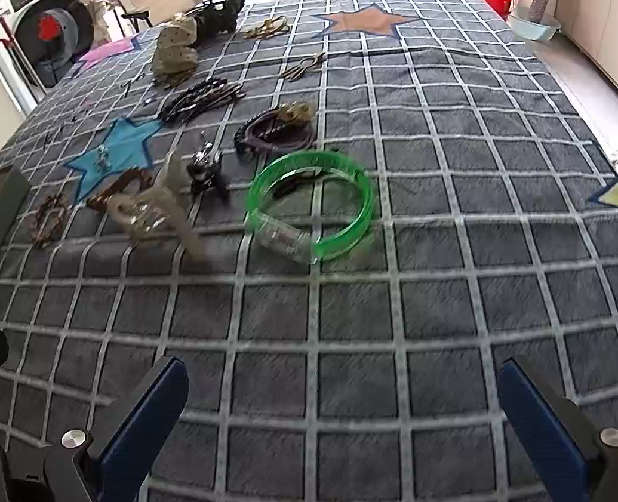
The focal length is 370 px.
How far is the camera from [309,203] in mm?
231

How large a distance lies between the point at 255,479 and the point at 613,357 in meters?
0.193

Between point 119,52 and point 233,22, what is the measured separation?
0.253 metres

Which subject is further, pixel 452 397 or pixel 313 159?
pixel 313 159

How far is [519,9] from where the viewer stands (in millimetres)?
1371

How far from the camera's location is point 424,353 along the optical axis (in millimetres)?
168

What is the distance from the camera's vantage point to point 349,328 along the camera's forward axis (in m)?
0.182

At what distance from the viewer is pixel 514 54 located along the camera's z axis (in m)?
0.328

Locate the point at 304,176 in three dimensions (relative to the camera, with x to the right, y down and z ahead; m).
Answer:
(-0.004, -0.051, 0.249)

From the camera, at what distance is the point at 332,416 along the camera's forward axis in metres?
0.157

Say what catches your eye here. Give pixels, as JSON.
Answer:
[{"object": "green bangle", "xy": [311, 212]}]

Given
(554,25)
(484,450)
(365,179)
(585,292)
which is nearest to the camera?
(484,450)

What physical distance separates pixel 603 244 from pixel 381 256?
14.7cm

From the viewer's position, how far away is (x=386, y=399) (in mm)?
158

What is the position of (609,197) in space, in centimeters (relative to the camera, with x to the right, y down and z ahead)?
(21.4, -4.0, 19.7)

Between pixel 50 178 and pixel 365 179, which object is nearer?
pixel 365 179

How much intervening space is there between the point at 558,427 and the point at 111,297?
242mm

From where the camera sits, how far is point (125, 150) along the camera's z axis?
0.312m
